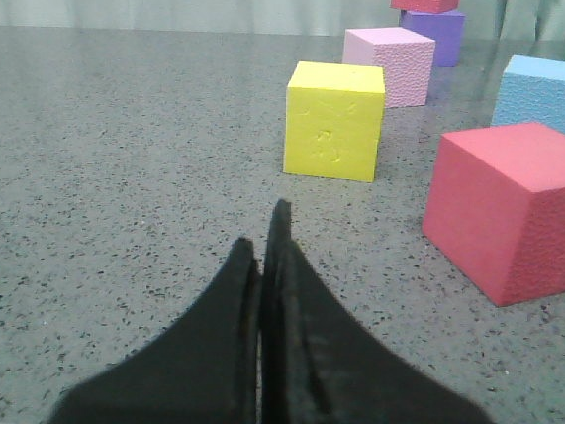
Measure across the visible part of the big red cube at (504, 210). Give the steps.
Real size ~ 8.9 cm
Edges: (504, 126), (504, 305)
Apparent size = 305 - 126 = 179 px
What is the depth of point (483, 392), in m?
0.178
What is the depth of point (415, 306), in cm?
21.6
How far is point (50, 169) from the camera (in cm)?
32.4
